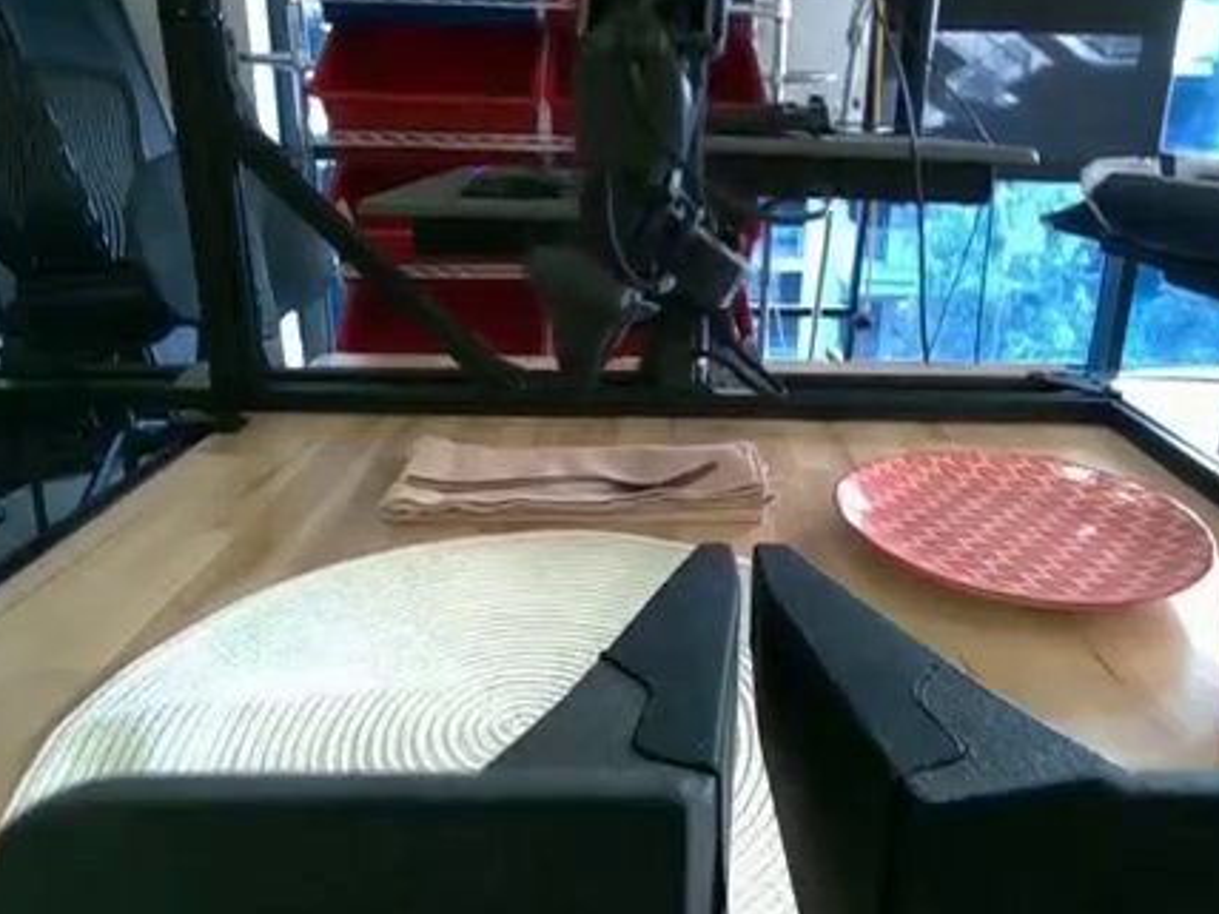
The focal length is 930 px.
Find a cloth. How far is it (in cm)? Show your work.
Position in the image: (468, 482)
Edges: (397, 479), (767, 482)
Span in pixels = sqrt((767 - 397)**2 + (482 - 479)**2) = 370 px
Actual span ~ 24.0 cm
Depth = focal length * actual span / span in pixels = 930 * 24.0 / 370 = 60.3 cm
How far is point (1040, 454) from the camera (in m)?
0.708
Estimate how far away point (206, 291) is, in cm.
74.0
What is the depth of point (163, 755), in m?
0.348
